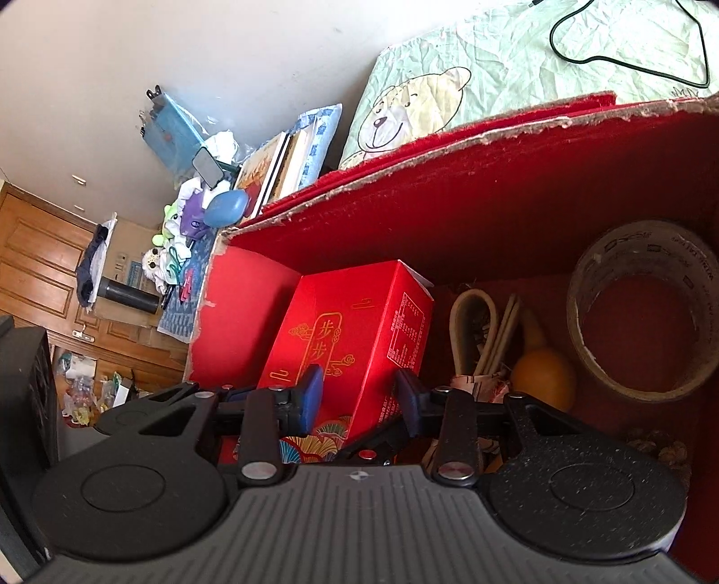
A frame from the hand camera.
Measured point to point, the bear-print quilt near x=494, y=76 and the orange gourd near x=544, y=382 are 28.2 cm apart.
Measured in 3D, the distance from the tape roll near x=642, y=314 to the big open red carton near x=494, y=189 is 10.9 cm.
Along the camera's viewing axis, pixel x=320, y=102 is 51.8 cm out.
